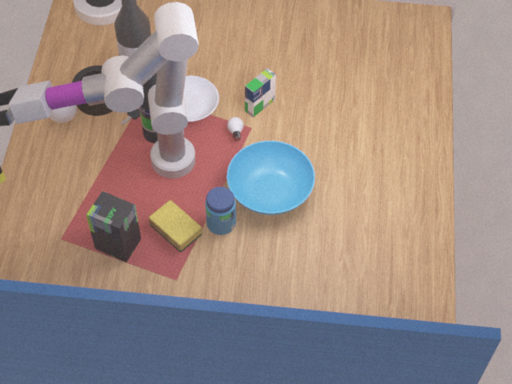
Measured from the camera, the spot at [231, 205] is 6.2ft away.
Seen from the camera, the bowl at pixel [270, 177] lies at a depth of 6.7ft.
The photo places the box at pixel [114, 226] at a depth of 6.0ft.
